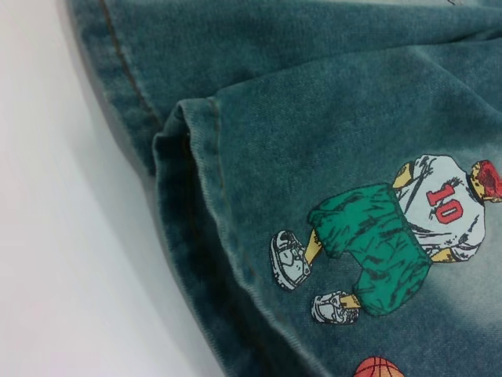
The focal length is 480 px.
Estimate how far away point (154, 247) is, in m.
0.189
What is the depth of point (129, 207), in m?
0.191
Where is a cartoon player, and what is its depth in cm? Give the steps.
Pixel: (398, 228)
Opposite edges: (361, 188), (424, 280)
Span in pixels = √((424 − 361)² + (280 − 188)²) = 112 px
Physical span ≈ 5.4 cm
Distance from the camera = focal length × physical span / span in pixels = 480 × 5.4 / 112 = 23.1 cm
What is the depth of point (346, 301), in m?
0.213
